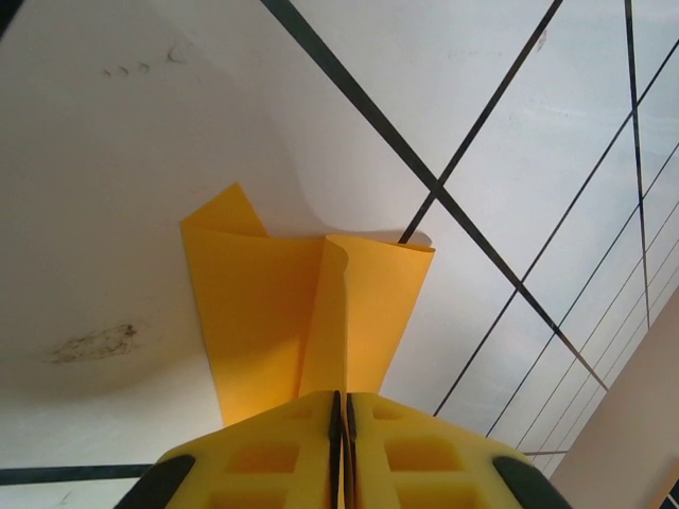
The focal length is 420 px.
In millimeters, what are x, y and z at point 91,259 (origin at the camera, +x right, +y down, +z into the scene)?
(-42, 0, 71)

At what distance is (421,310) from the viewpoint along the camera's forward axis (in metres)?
0.150

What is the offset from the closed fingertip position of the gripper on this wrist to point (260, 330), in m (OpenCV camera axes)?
(-0.020, -0.016, 0.009)

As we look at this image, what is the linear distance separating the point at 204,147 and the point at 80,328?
0.129 ft

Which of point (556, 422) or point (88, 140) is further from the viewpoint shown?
point (556, 422)

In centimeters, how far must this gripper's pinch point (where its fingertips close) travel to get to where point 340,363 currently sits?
1.0

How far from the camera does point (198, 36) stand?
67 mm

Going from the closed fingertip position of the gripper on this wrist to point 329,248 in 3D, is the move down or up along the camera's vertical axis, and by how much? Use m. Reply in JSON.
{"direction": "up", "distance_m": 0.036}

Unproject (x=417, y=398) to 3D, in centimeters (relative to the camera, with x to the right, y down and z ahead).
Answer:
(3.4, 6.1, 18.0)

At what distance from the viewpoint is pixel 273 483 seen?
5.8 cm

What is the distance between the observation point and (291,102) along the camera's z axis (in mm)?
82

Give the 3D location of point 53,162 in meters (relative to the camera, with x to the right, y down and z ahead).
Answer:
(-0.042, -0.014, 0.062)

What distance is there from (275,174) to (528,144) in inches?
4.09

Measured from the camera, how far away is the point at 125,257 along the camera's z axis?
0.245 ft

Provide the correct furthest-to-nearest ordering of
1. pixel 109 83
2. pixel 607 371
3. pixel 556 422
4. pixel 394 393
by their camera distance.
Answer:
pixel 607 371
pixel 556 422
pixel 394 393
pixel 109 83

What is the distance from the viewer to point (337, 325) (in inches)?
3.99

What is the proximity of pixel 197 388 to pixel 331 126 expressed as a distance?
6.8 cm

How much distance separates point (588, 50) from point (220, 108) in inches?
5.46

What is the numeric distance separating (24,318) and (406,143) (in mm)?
89

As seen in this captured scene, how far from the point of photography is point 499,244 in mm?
166

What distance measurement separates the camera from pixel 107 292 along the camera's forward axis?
0.075 meters

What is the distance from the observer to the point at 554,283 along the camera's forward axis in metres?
0.230

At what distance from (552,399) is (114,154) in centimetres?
38.9

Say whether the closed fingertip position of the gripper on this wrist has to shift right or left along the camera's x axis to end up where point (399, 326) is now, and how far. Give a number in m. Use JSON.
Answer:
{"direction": "right", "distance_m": 0.019}

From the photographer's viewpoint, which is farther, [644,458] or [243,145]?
[644,458]

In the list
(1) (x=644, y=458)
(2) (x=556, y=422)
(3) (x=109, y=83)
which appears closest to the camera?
(3) (x=109, y=83)

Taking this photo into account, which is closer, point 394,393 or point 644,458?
point 394,393
